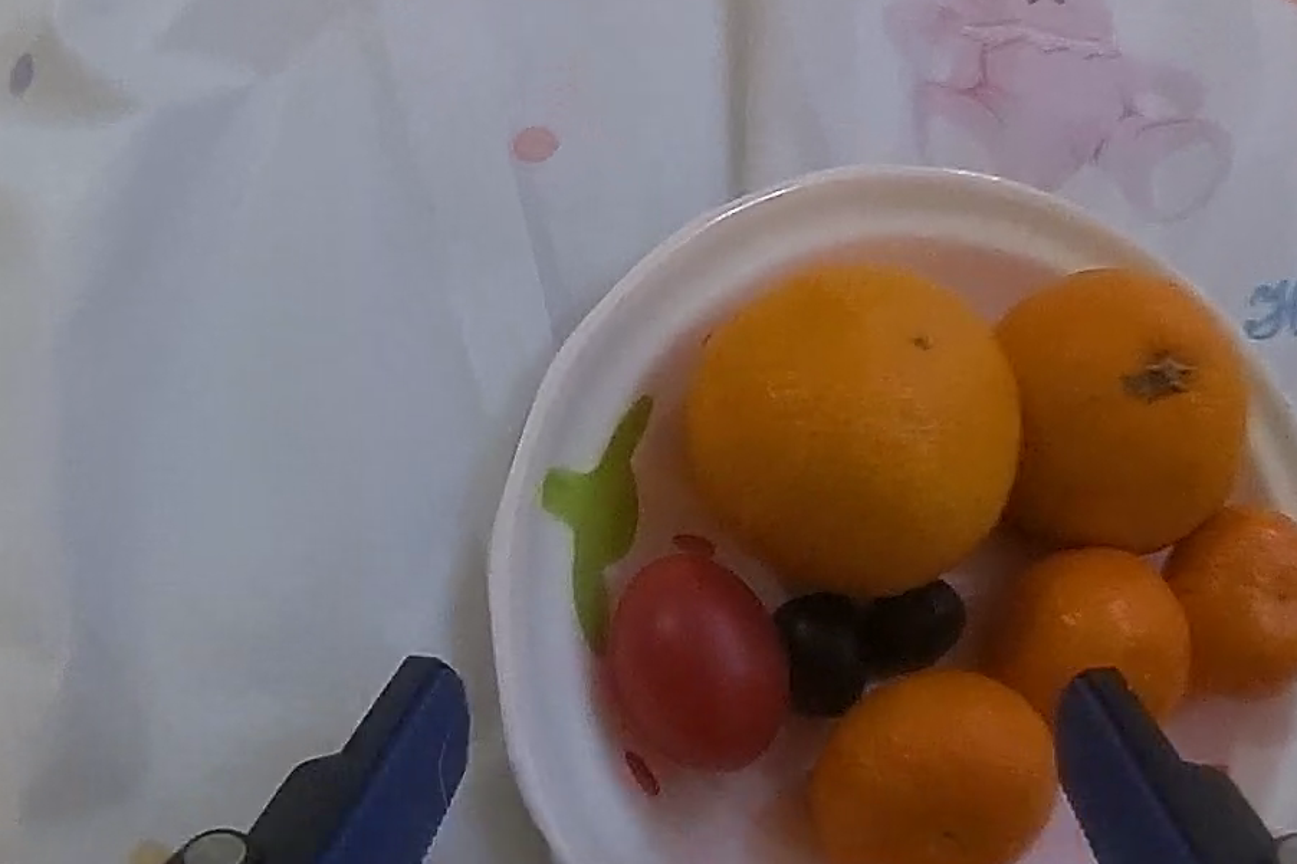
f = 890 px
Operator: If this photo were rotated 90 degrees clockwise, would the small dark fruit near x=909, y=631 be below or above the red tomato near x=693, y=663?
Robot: below
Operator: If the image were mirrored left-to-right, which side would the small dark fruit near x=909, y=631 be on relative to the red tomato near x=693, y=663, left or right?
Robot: left
